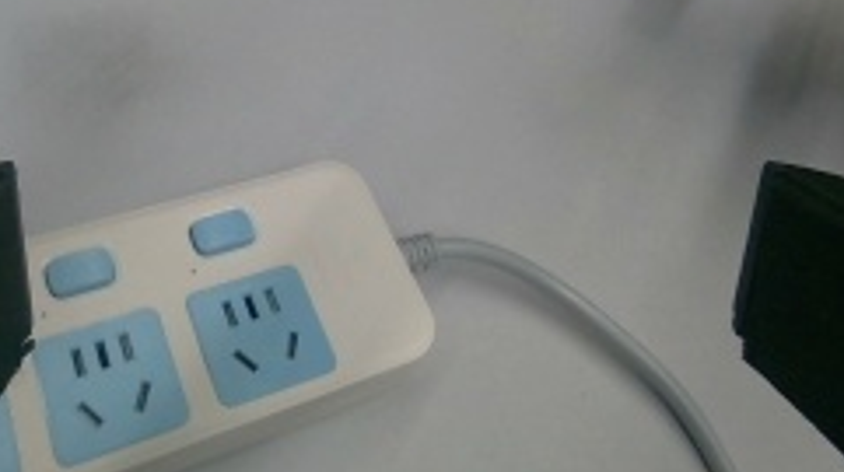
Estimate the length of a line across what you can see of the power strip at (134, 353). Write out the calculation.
Actual span ≈ 7.1 cm
Endpoints: (87, 230), (178, 468)
Apparent span = √((178 − 87)² + (468 − 230)²) = 255 px
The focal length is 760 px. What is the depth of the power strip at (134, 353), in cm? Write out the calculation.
Depth = focal length × actual span ÷ apparent span = 760 × 7.1 ÷ 255 = 21.2 cm
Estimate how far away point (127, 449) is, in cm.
19.2
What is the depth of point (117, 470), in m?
0.189
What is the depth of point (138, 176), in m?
0.268
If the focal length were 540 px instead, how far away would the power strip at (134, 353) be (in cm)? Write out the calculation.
Depth = focal length × actual span ÷ apparent span = 540 × 7.1 ÷ 255 = 15.0 cm
